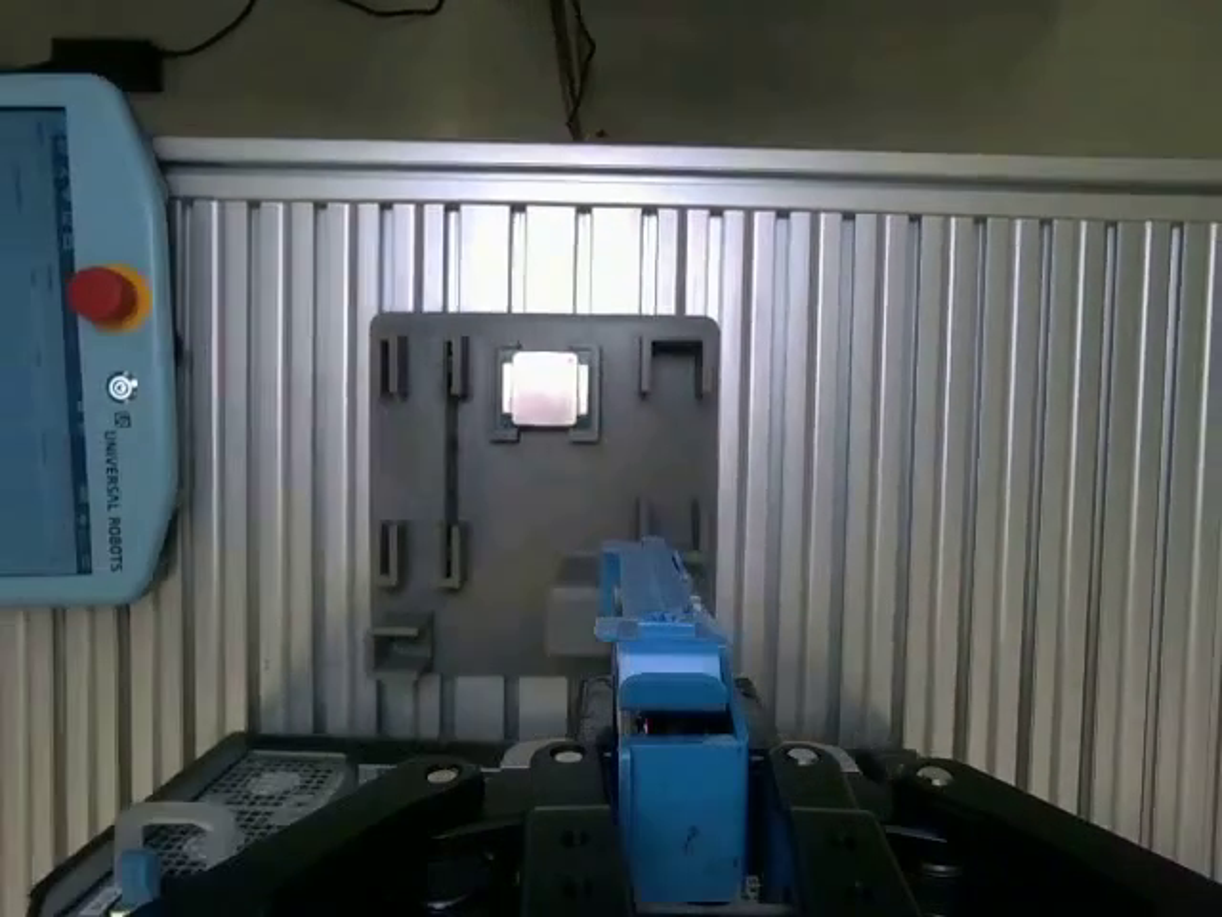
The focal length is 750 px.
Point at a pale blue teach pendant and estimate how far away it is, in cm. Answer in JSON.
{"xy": [79, 344], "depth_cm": 41.5}
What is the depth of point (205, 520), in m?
0.45
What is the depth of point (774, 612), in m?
0.46
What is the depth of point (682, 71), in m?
1.24
